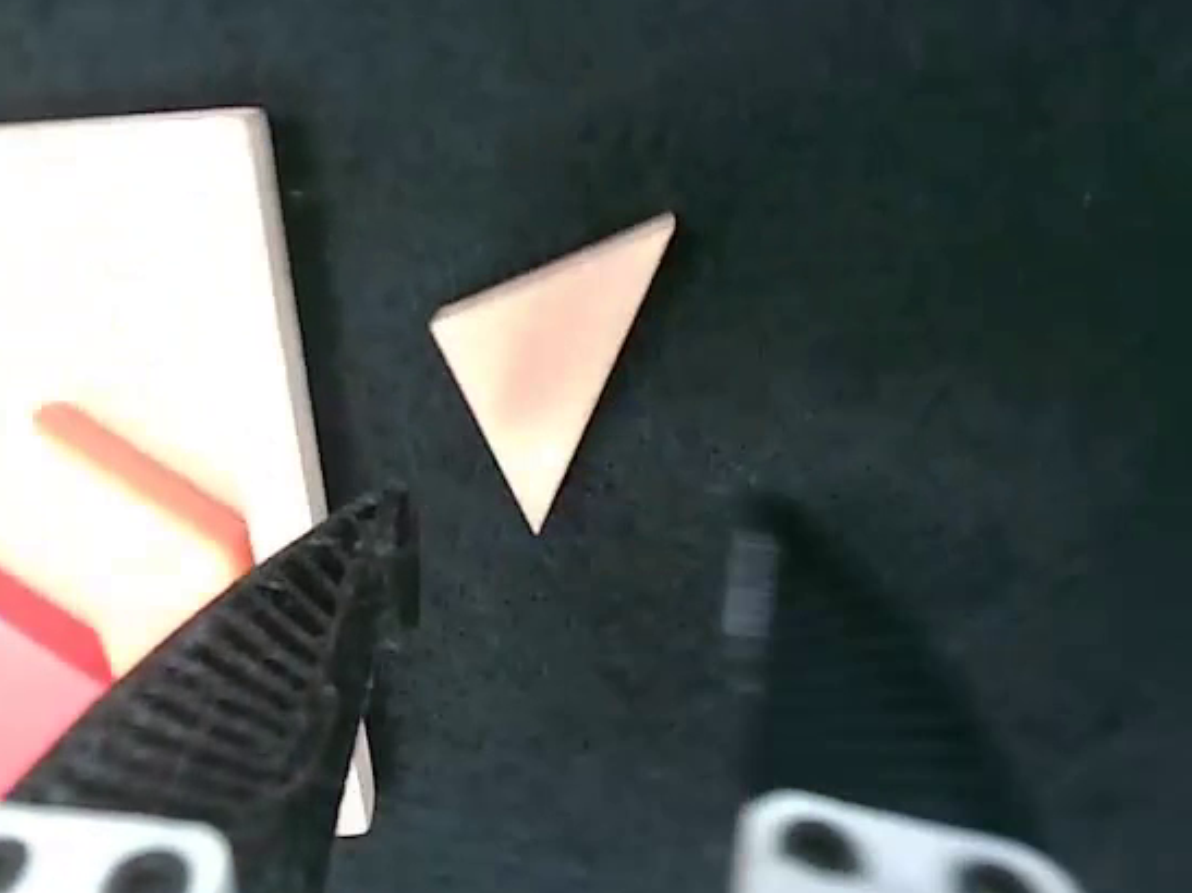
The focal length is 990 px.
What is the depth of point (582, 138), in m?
0.12
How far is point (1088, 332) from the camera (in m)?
0.13
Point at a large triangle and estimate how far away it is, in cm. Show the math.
Position in the image: (530, 345)
Edges: (448, 305), (608, 376)
Apparent size = sqrt((608 - 448)^2 + (376 - 305)^2) = 175 px
Physical size ≈ 2.4 cm
Depth = focal length * physical size / apparent size = 990 * 2.4 / 175 = 13.6 cm
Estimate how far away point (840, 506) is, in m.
0.14
